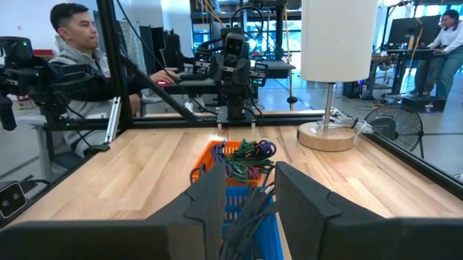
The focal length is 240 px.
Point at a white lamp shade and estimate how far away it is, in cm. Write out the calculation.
Position in the image: (338, 20)
Edge pixels: (302, 41), (372, 41)
Span in pixels = 372 - 302 = 70 px
True span: about 14.5 cm
Distance from the camera = focal length * true span / span in pixels = 240 * 14.5 / 70 = 49.7 cm
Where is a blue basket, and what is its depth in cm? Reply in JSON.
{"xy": [265, 235], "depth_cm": 26.2}
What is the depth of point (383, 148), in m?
0.58
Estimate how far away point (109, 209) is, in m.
0.38
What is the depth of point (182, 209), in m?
0.06
